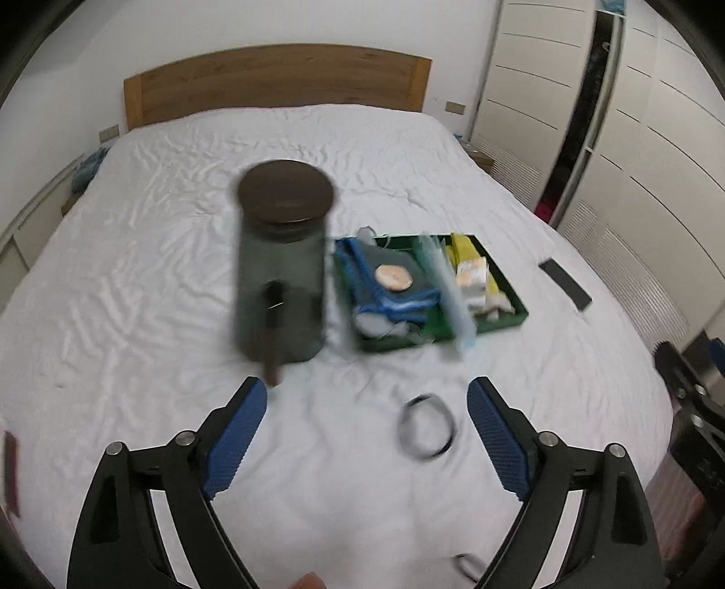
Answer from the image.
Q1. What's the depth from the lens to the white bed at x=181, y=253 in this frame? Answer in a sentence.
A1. Seen from the camera, the white bed at x=181, y=253 lies at a depth of 44.2 centimetres.

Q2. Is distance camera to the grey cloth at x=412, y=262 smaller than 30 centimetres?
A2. no

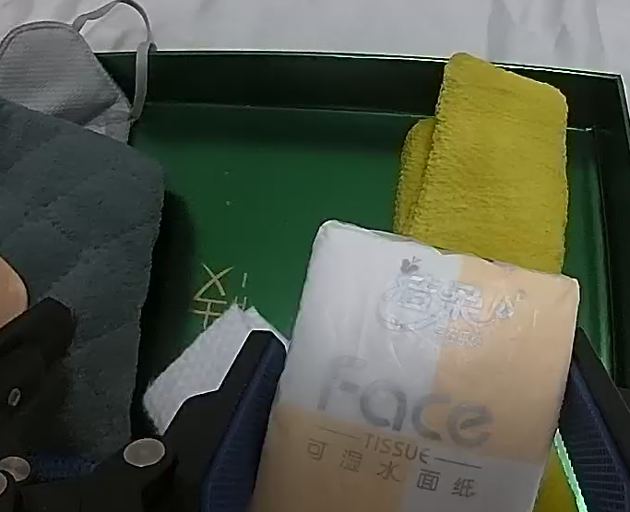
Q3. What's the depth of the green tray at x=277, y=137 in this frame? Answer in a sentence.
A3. Seen from the camera, the green tray at x=277, y=137 lies at a depth of 22.9 centimetres.

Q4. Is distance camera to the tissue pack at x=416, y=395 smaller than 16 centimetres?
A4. yes

